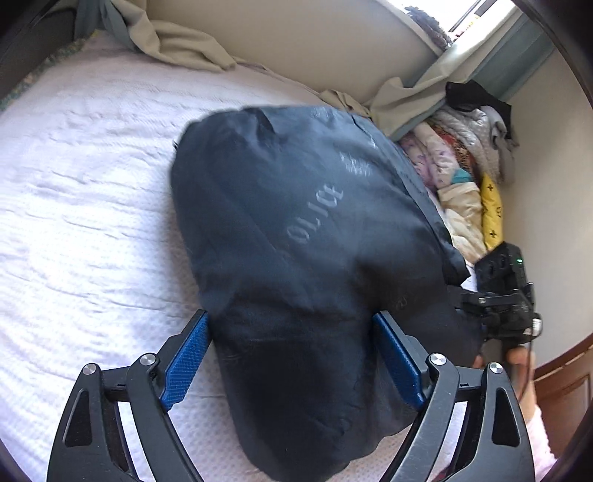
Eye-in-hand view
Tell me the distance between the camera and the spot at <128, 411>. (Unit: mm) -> 116 mm
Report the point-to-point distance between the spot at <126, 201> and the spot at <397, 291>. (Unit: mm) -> 263 mm
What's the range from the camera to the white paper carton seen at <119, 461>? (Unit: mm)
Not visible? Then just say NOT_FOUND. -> NOT_FOUND
